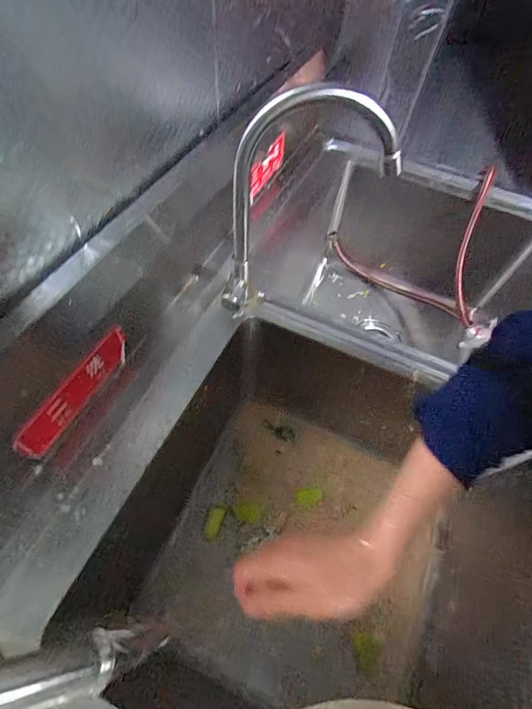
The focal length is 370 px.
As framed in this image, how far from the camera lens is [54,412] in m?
0.361

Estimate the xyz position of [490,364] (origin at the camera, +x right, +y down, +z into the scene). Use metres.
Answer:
(0.192, 0.009, 0.314)

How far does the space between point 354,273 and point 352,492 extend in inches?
20.43

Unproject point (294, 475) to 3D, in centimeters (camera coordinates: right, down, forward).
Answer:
(4.9, 20.9, 63.0)

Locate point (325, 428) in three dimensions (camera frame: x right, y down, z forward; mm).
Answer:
(106, 132, 656)

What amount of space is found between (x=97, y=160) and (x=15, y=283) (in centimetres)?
63.6

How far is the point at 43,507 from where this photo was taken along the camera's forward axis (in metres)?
0.351

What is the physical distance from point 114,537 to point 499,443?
0.490 metres

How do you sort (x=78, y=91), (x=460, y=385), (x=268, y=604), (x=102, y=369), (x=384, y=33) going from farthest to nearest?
1. (x=78, y=91)
2. (x=384, y=33)
3. (x=102, y=369)
4. (x=460, y=385)
5. (x=268, y=604)

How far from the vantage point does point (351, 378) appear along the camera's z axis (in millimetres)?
631

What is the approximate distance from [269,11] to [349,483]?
743 millimetres

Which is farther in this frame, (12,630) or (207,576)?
(207,576)

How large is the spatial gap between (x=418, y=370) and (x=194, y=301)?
0.310 metres

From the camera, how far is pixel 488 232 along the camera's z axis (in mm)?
707

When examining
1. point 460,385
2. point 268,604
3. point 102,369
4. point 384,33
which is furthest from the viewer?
point 384,33

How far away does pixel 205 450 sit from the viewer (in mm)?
621

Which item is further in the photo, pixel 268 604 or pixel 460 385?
pixel 460 385

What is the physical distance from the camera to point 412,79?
0.729m

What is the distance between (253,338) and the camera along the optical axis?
0.619m

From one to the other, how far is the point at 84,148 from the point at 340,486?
86.1cm

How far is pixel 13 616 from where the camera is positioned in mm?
307

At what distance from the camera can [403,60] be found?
0.643 m
